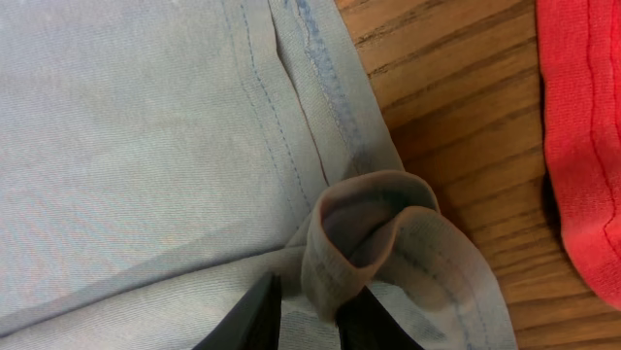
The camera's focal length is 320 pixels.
The red garment at [578, 22] appears at a camera distance of 0.09 metres.
For alignment with the red garment at [578, 22], the direction of travel is right.
